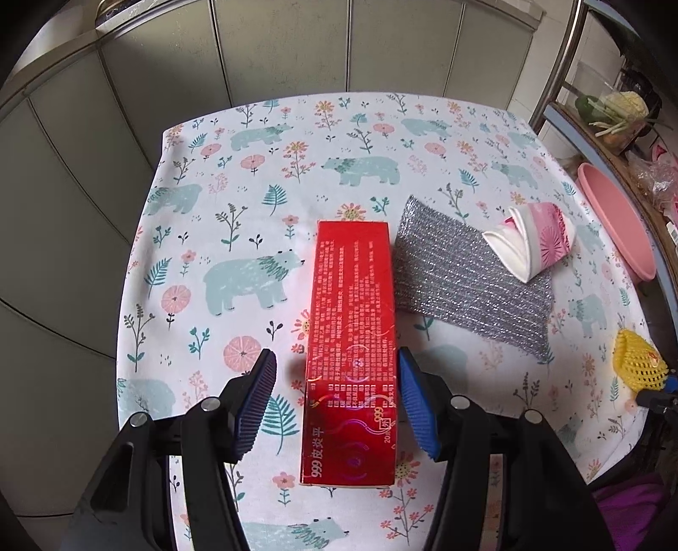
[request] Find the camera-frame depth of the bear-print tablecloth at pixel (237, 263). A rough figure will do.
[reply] 0.16 meters
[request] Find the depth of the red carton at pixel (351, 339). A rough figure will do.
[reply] 0.11 meters
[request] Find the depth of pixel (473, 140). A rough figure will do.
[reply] 0.24 meters
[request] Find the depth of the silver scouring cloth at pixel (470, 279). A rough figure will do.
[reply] 0.15 meters
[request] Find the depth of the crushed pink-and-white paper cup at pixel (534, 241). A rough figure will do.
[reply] 0.13 meters
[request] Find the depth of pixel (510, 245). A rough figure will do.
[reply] 0.15 meters
